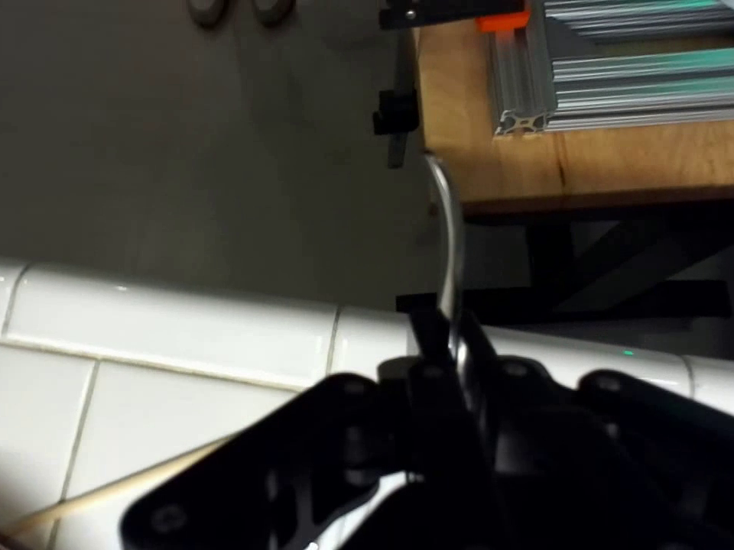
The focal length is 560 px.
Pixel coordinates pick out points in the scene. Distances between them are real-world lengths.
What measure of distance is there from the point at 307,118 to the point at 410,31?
0.85 meters

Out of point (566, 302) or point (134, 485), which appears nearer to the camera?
point (134, 485)

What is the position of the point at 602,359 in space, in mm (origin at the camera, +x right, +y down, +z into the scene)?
(102, 37, 248)

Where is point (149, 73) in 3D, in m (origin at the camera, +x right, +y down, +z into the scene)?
(-0.516, -0.478, 1.312)

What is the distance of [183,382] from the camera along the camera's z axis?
9.97 inches

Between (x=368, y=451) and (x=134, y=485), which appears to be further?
(x=134, y=485)

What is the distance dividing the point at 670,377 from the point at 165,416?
22.1cm

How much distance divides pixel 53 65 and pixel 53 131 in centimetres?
17.8

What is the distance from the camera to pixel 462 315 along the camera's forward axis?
0.17 metres

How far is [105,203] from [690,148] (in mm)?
1169

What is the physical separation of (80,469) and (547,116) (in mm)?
354

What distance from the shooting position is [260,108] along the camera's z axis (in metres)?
1.27

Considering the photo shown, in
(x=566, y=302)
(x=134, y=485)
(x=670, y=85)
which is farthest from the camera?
(x=566, y=302)

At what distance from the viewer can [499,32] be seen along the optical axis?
402mm

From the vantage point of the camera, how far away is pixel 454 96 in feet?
1.37

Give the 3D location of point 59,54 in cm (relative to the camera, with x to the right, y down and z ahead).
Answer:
(-74.9, -53.7, 133.7)

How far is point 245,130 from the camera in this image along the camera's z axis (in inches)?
49.70

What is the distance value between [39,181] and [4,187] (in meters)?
0.09

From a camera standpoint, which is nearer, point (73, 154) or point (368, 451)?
point (368, 451)

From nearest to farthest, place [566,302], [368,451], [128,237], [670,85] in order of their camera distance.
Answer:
1. [368,451]
2. [670,85]
3. [566,302]
4. [128,237]

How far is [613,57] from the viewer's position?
1.304 ft

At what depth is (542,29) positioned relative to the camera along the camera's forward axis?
0.39 metres

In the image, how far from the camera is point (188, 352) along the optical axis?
254 millimetres
